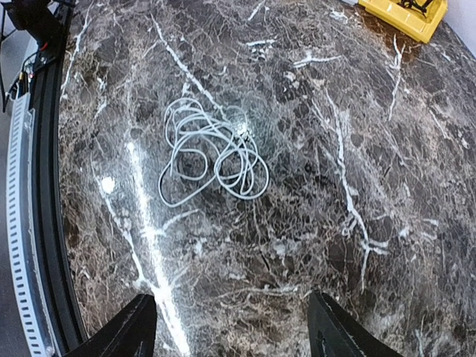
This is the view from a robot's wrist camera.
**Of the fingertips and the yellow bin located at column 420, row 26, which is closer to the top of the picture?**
The yellow bin located at column 420, row 26 is closer to the top edge than the fingertips.

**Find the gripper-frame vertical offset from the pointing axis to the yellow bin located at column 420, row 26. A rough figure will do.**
Jog 7 inches up.

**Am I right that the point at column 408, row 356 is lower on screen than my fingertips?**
Yes.

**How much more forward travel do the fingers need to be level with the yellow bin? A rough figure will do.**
10 inches along the approach axis.

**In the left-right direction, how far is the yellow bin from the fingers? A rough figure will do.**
About 11 inches right, I think.

